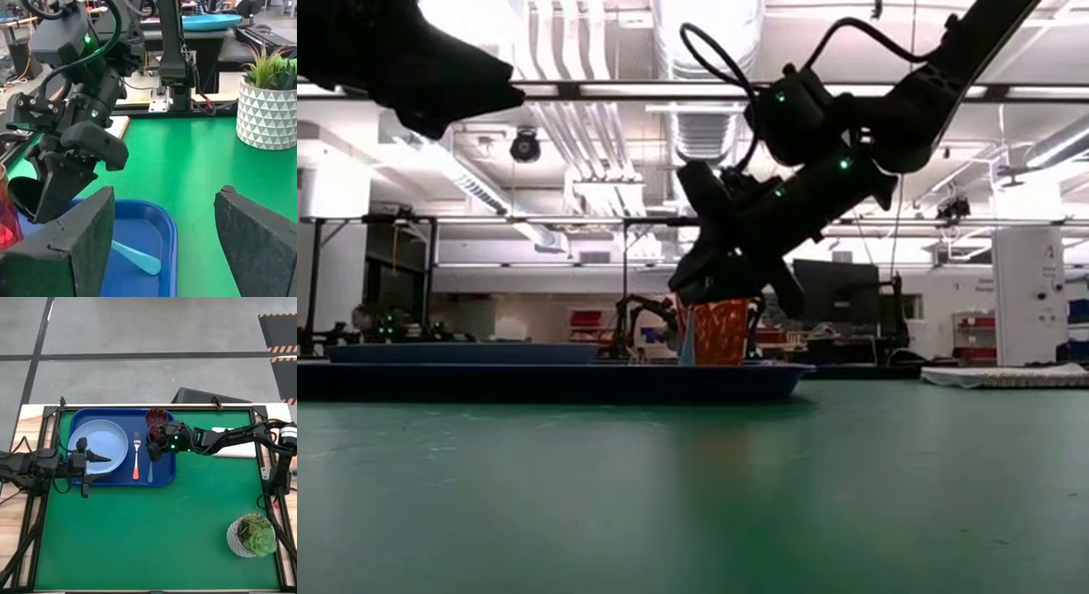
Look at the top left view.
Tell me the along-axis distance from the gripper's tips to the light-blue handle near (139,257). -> roughly 186 millimetres
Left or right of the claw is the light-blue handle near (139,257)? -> left
